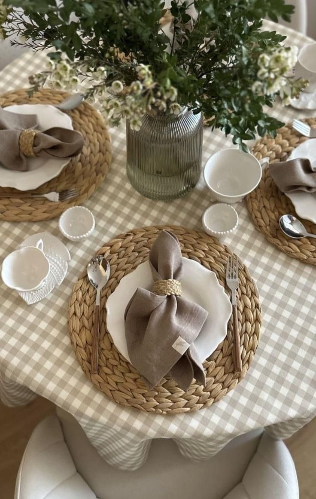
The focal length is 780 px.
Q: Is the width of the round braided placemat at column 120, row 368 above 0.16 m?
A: Yes.
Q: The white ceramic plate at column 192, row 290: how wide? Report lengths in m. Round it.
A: 0.2
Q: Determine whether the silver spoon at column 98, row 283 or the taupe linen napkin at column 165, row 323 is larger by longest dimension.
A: taupe linen napkin
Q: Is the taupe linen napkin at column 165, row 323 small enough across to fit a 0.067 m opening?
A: No.
